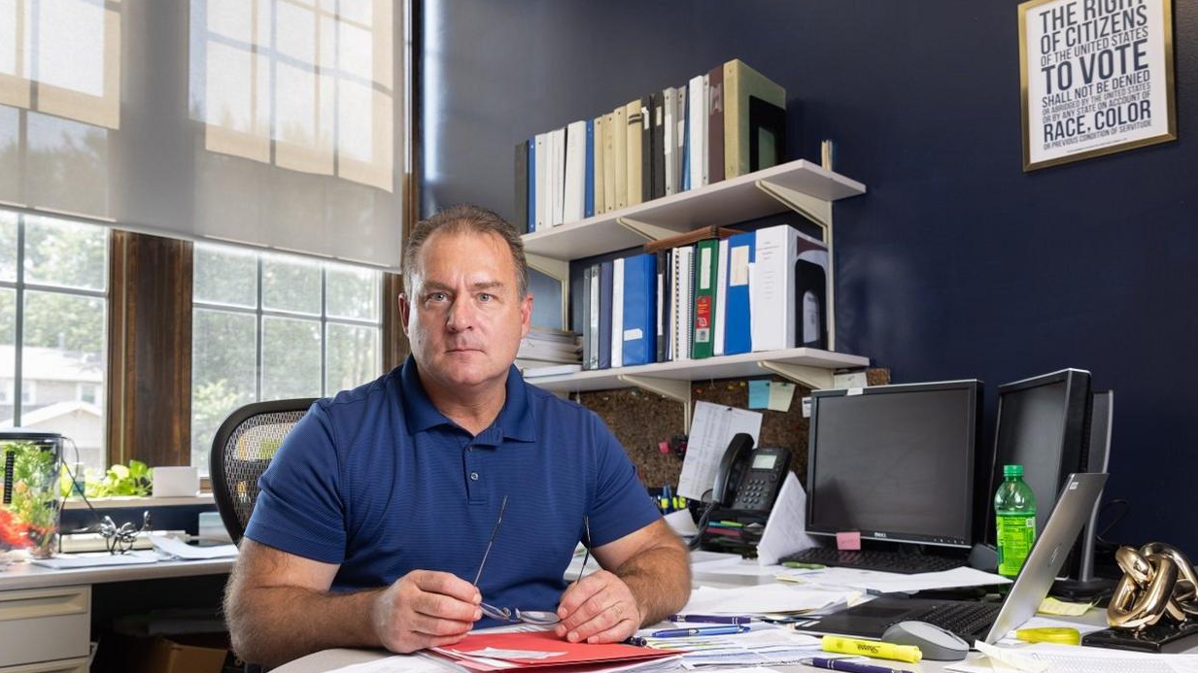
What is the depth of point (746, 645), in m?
1.039
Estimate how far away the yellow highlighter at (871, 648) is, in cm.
100.6
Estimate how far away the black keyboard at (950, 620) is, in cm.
114.4
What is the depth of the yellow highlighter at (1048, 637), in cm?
109.3
